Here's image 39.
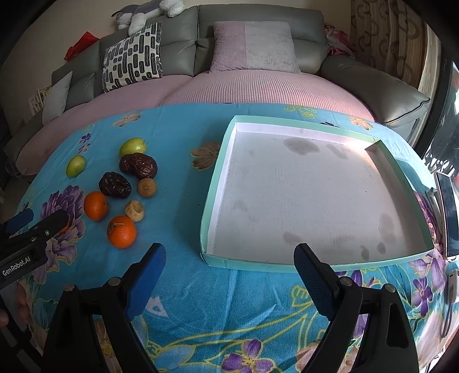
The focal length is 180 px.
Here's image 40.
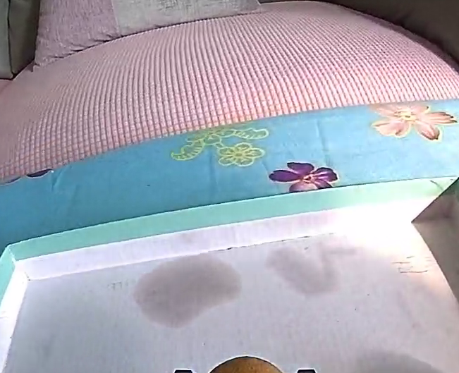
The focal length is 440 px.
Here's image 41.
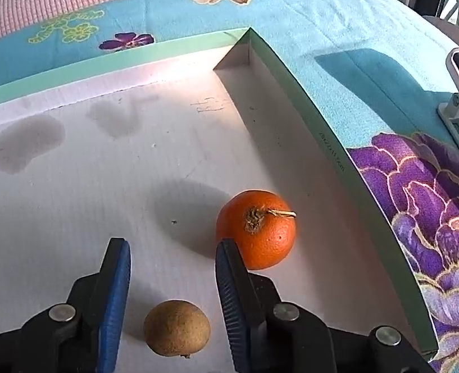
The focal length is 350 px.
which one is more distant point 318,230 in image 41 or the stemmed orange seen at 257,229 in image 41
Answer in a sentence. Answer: It would be point 318,230 in image 41.
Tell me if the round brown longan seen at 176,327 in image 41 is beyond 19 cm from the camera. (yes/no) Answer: No
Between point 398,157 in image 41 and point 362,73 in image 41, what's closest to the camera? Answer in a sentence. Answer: The closer one is point 398,157 in image 41.
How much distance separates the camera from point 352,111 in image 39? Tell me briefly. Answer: About 39.7 cm.
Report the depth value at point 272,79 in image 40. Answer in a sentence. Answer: I'd say 46.9 cm.
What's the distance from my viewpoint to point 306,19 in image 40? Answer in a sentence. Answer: Its depth is about 63.4 cm.
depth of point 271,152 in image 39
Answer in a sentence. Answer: Point 271,152 in image 39 sits about 24.9 cm away.
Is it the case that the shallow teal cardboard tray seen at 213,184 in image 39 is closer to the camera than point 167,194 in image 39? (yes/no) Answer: Yes
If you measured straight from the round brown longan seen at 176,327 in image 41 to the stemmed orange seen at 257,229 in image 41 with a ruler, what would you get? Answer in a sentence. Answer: The distance is about 5.1 cm.
